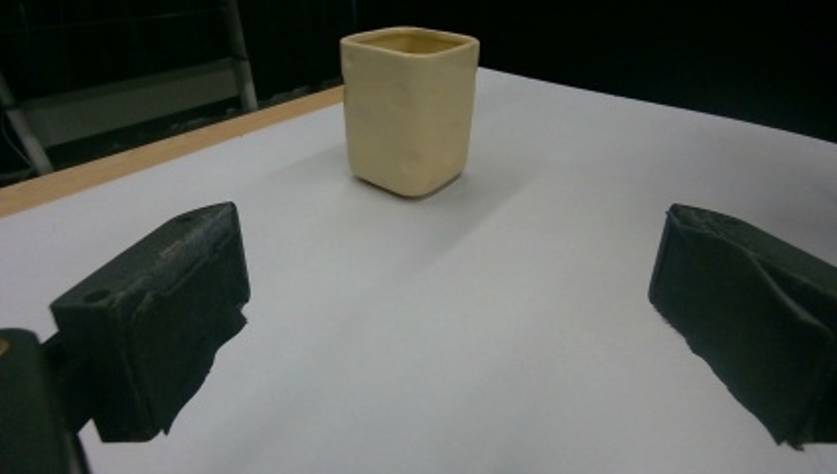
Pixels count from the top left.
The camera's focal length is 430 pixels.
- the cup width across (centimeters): 9.9
